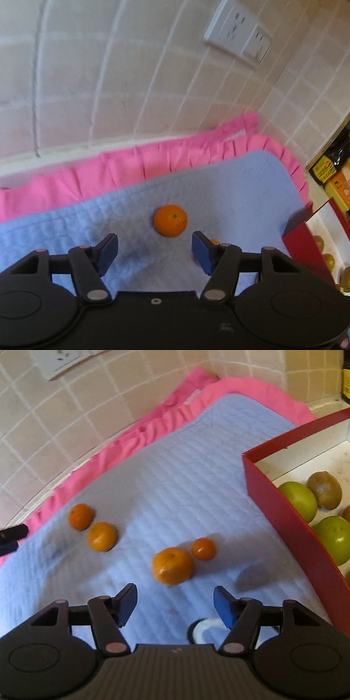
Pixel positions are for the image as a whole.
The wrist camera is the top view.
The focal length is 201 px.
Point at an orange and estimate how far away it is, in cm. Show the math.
Position in the image: (170, 220)
Edges: (153, 221), (187, 221)
Size in pixels = 187 - 153 = 34 px
Physical size ≈ 4.2 cm
Distance from the camera = focal length · physical size / size in pixels = 201 · 4.2 / 34 = 24.8 cm
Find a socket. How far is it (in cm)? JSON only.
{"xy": [239, 35], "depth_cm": 22.2}
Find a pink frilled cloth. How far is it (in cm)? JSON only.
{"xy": [107, 175], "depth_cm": 26.3}
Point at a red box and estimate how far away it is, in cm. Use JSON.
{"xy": [300, 242], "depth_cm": 28.3}
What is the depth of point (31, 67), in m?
0.143
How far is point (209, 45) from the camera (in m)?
0.229
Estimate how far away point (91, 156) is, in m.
0.271
